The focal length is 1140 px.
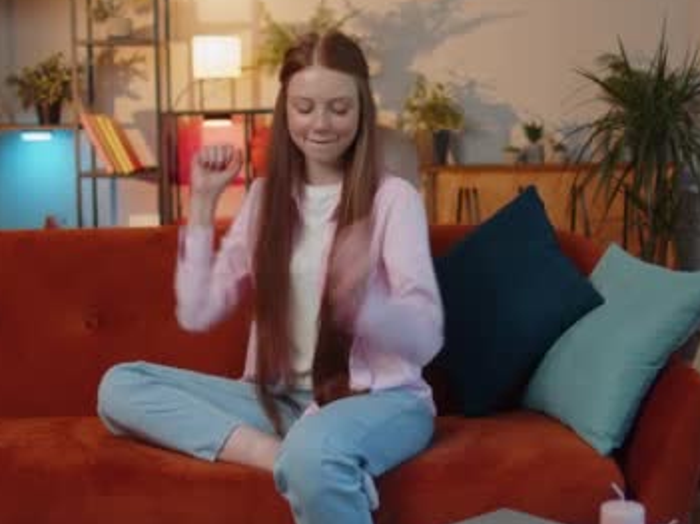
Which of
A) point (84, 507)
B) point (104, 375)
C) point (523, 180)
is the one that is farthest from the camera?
point (523, 180)

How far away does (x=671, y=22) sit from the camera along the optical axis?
15.3ft

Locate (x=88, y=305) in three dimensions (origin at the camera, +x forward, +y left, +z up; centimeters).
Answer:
(234, 53, -9)

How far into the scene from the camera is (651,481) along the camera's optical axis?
1.76 m

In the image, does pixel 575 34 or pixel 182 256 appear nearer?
pixel 182 256

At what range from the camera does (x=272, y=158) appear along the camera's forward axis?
2.06 metres

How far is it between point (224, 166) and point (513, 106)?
302cm

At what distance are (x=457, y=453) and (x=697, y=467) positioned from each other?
38 centimetres

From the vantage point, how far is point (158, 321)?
2320mm

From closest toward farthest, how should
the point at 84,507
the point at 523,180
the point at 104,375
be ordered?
1. the point at 84,507
2. the point at 104,375
3. the point at 523,180

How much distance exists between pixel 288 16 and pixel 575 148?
1.36 metres

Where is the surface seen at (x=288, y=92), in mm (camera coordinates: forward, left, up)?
(2004, 108, 298)

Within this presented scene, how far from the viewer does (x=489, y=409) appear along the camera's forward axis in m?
2.10

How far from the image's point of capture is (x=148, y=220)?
5.22m

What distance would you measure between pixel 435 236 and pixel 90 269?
0.72 meters

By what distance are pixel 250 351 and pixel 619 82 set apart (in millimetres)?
2551

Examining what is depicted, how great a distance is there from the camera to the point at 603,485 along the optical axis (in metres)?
1.80

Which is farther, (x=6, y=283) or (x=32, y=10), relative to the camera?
(x=32, y=10)

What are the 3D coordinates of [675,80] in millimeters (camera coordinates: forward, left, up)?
(4143, -1188, 663)

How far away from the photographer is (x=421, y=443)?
1.85m

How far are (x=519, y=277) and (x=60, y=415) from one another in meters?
0.96

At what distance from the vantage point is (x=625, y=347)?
6.12 feet
